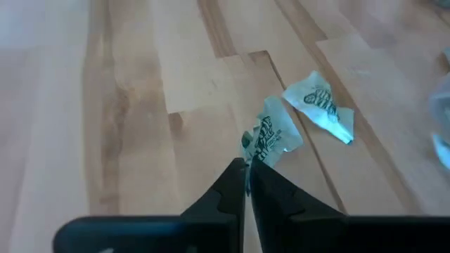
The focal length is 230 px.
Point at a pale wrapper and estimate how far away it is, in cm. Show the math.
Position in the image: (308, 95)
Edges: (298, 82), (353, 137)
Apparent span = sqrt((353 - 298)^2 + (137 - 82)^2) = 78 px
Real span ≈ 5.1 cm
Distance from the camera = focal length * real span / apparent span = 230 * 5.1 / 78 = 15.0 cm
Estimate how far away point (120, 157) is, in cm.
14.0
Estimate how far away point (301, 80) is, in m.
0.173
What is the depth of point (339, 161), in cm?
14.0
